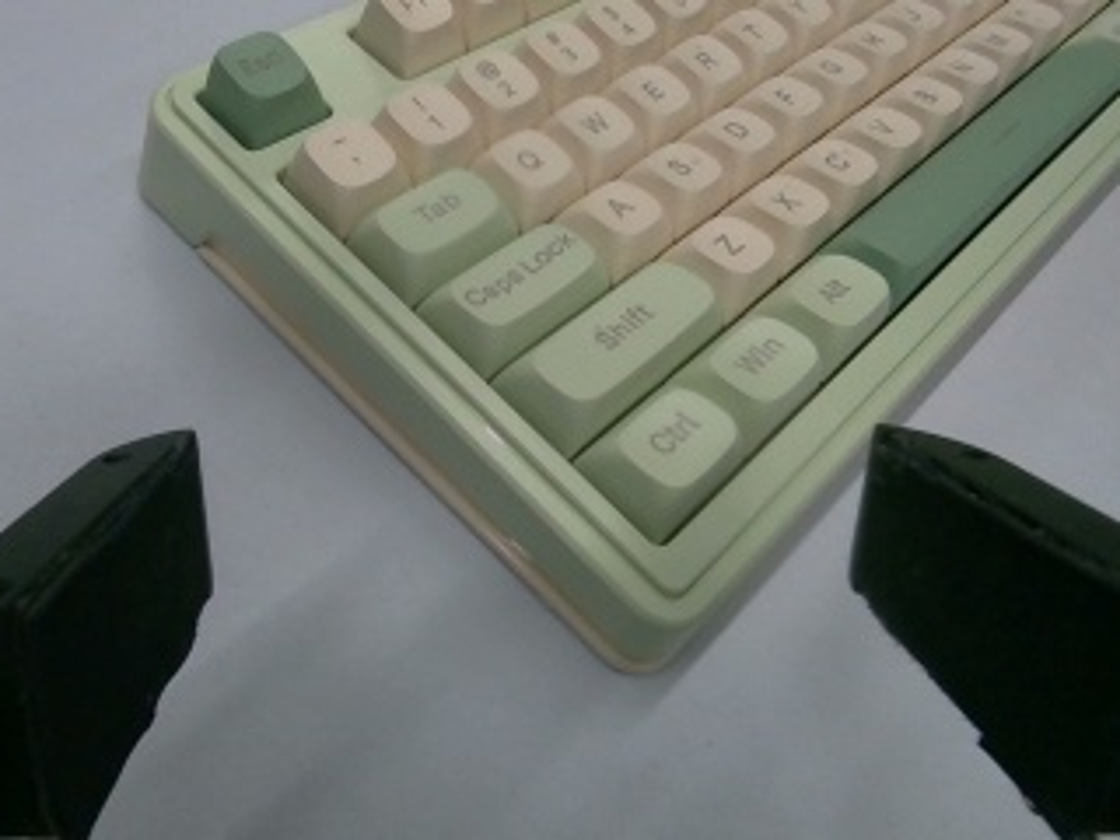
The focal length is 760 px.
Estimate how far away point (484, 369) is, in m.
0.124
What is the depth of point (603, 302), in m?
0.129
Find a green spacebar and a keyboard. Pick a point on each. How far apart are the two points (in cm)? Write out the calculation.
Green spacebar: at (908, 236), depth ≈ 14.5 cm
Keyboard: at (624, 232), depth ≈ 13.7 cm
Offset across the image ≈ 5.7 cm
Depth offset = 14.5 − 13.7 = 0.8 cm
Total distance = √(offset across the image² + depth offset²) = √(5.7² + 0.8²) = 5.8 cm
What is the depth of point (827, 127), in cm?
16.7
